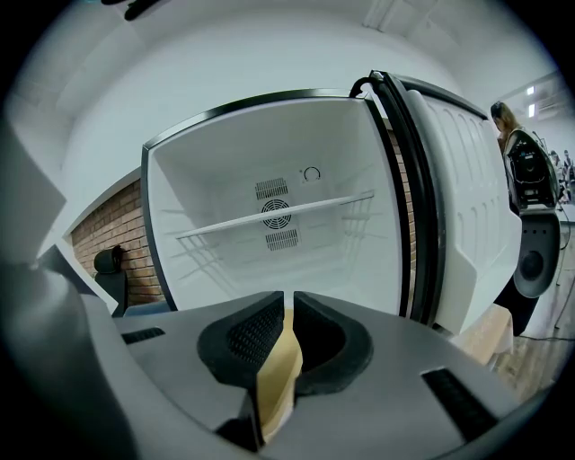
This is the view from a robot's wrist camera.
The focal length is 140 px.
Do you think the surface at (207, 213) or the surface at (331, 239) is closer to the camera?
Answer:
The surface at (207, 213), I think.
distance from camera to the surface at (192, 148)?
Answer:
Roughly 0.200m from the viewpoint.
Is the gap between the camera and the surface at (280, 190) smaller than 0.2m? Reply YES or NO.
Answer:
NO.
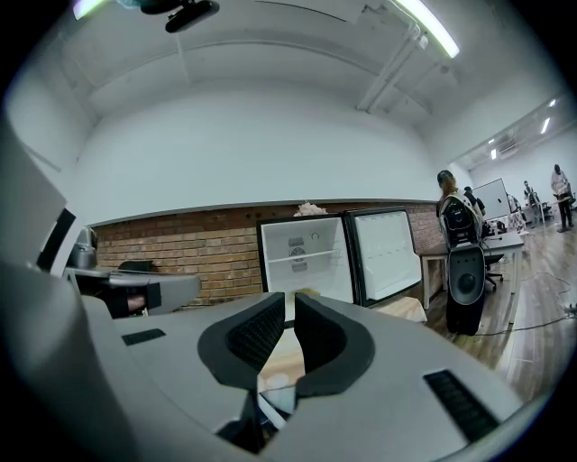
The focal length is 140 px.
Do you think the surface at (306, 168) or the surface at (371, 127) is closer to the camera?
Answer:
The surface at (306, 168), I think.
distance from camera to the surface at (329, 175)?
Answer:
Roughly 1.091m from the viewpoint.
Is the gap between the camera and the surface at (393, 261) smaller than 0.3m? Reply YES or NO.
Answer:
NO.
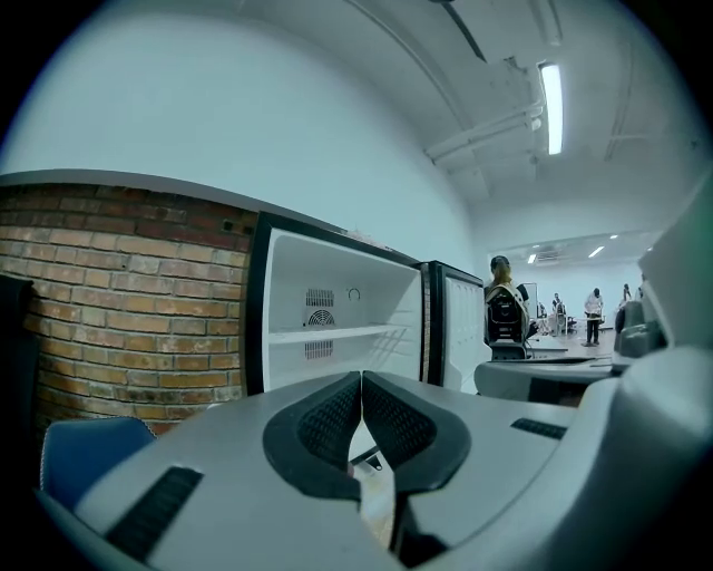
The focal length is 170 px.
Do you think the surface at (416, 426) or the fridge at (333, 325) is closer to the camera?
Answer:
The surface at (416, 426), I think.
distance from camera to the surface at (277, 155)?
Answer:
Roughly 0.513m from the viewpoint.
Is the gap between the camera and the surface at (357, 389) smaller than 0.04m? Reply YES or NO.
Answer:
NO.
